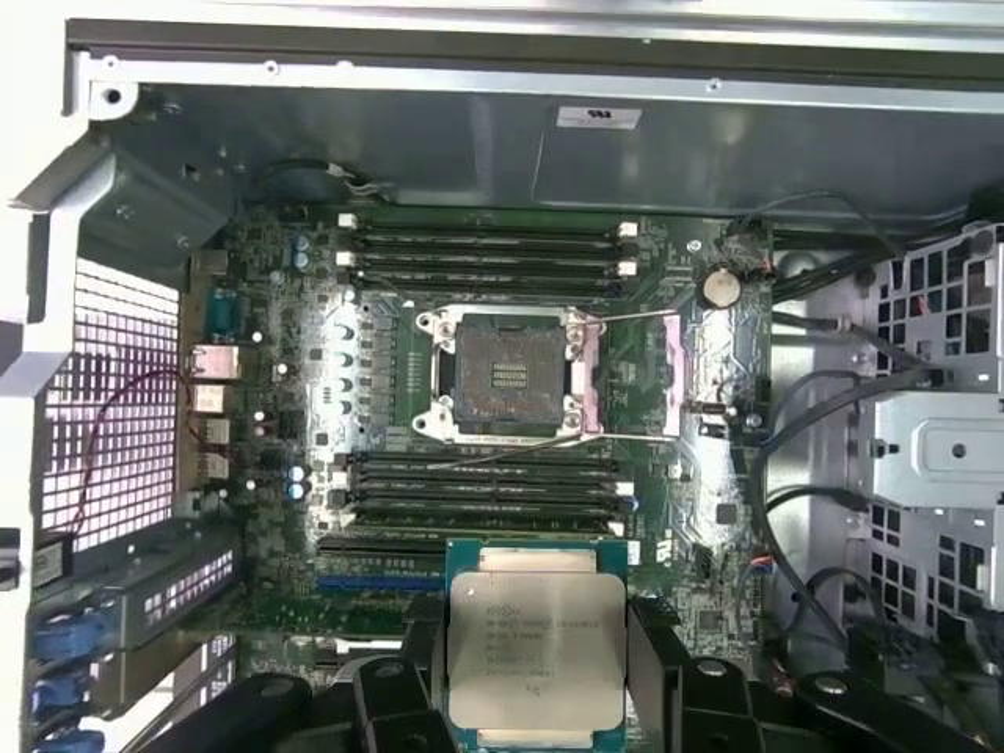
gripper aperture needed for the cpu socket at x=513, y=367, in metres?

I'd estimate 0.087 m.

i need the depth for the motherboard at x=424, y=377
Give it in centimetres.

Looks like 34.1 cm.

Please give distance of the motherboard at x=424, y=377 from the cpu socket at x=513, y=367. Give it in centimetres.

Roughly 4.9 cm.

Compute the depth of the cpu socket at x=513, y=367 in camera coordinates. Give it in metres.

It's about 0.339 m away.

